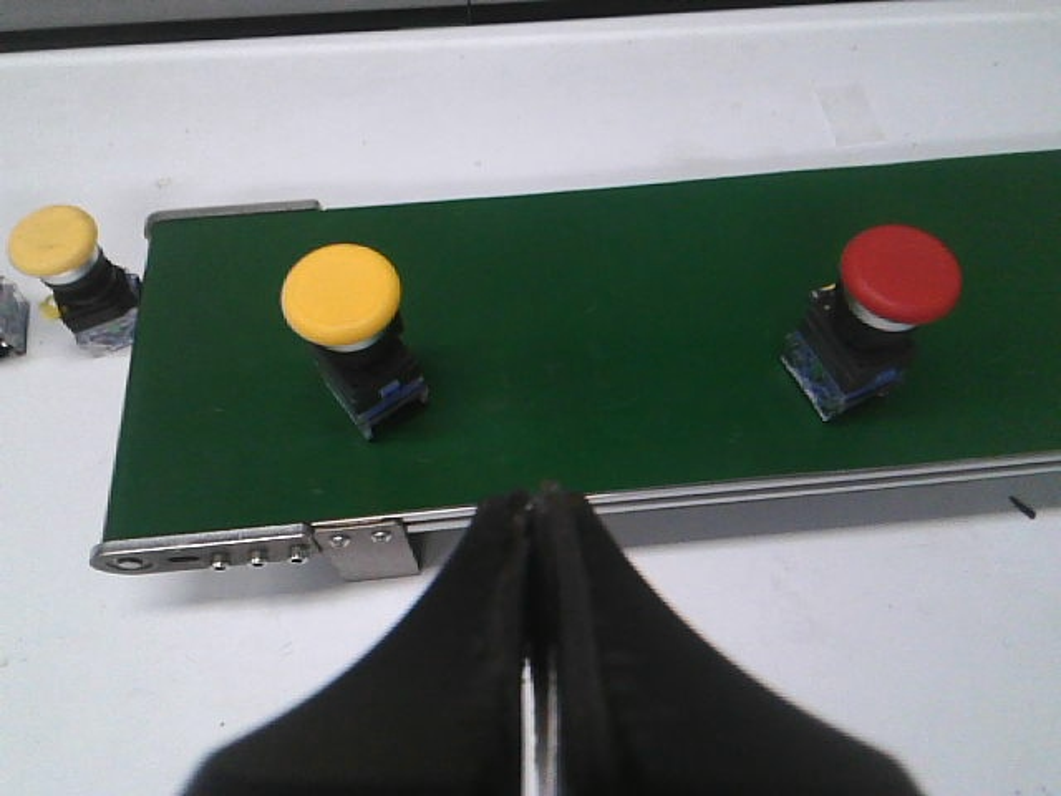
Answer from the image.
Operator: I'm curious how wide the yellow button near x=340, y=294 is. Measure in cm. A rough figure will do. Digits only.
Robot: 4
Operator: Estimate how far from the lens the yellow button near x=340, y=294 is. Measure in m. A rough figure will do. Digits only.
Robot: 0.26
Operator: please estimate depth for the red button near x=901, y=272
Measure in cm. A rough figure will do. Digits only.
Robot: 27
